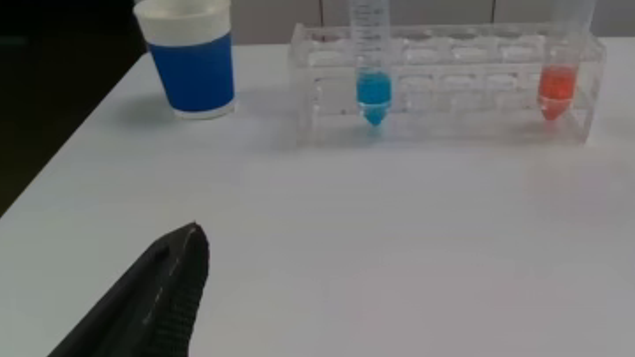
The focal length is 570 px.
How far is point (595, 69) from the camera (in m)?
0.43
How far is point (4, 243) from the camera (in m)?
0.38
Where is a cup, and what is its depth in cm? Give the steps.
Location: (194, 92)
Edges: (152, 56), (230, 53)
Apparent size = sqrt((230 - 152)**2 + (56 - 53)**2) = 78 px
True size ~ 6.4 cm
Distance = focal length * true size / apparent size = 570 * 6.4 / 78 = 46.8 cm
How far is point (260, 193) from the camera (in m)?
0.42
